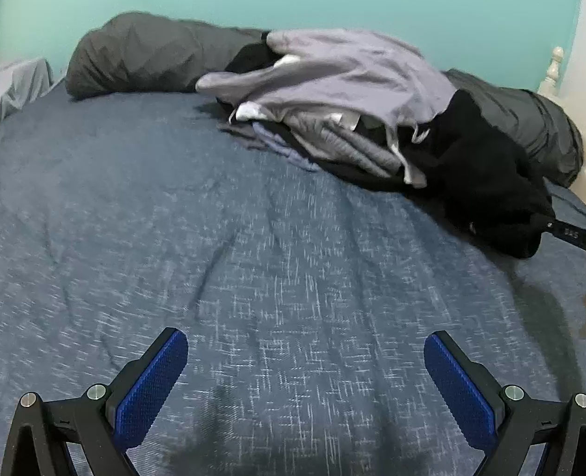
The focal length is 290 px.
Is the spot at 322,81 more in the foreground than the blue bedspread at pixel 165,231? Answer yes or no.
No.
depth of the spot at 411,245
About 354 millimetres from the camera.
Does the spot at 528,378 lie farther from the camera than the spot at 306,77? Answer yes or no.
No.
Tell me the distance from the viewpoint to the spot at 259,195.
Maybe 376 millimetres.
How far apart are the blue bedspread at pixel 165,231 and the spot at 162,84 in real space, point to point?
Around 583 millimetres, point to point.
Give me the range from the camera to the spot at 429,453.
I'd say 159 millimetres.
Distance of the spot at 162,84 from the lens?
Close to 645 millimetres.
